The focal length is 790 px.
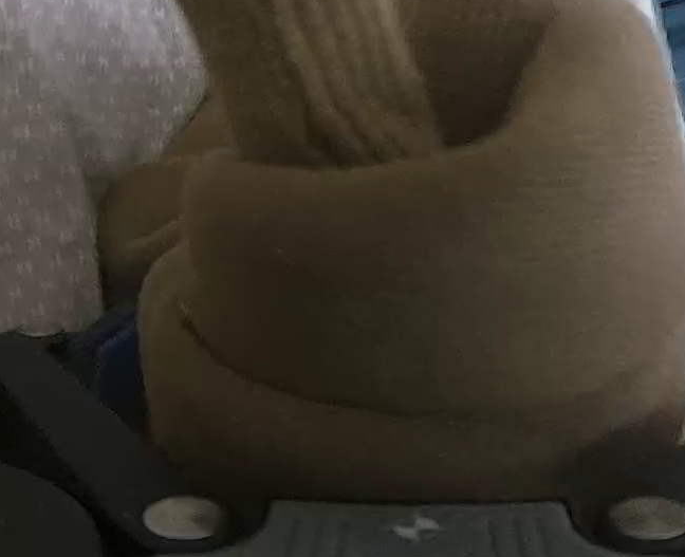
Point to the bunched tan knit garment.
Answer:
(423,240)

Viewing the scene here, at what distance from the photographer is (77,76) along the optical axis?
186mm

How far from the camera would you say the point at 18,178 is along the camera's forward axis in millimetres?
169

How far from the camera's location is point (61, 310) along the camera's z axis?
0.177 metres

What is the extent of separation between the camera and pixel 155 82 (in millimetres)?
213

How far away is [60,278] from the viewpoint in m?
0.178

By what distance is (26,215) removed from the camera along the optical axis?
6.73 inches

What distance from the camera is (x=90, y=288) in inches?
7.29

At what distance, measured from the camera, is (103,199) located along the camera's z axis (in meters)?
0.194
